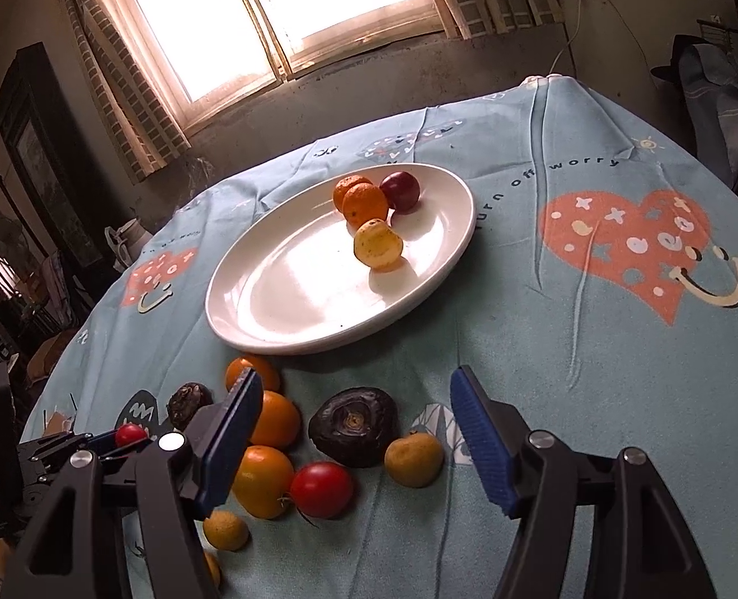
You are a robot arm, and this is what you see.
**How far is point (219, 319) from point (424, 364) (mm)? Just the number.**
177

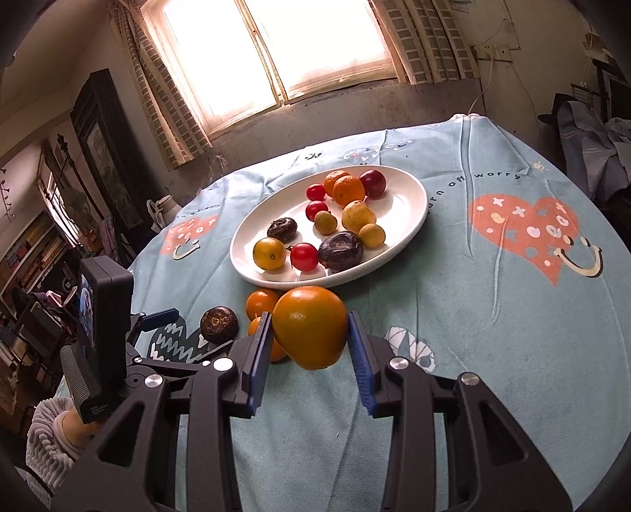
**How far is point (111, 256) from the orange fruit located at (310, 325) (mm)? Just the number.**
2195

